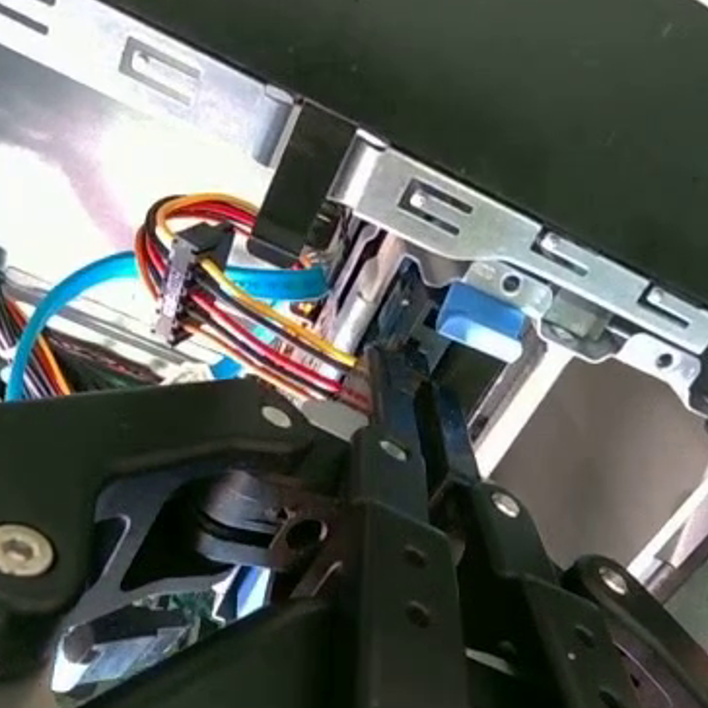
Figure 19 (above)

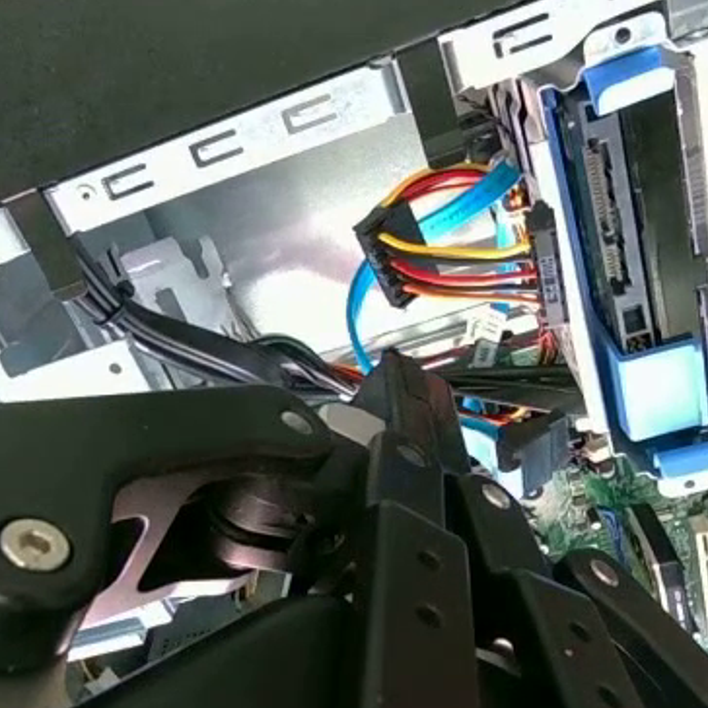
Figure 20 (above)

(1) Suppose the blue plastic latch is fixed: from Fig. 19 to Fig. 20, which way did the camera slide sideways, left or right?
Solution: Left.
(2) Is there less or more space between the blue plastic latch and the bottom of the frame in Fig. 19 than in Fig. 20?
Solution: Less.
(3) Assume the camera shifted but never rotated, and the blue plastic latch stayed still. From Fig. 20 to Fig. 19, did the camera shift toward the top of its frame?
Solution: Yes.
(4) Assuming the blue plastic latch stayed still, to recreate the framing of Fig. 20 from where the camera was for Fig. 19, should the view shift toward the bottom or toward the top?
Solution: Toward the bottom.
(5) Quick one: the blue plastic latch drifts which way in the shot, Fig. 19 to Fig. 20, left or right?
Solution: Right.
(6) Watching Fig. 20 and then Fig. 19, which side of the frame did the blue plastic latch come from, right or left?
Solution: Right.
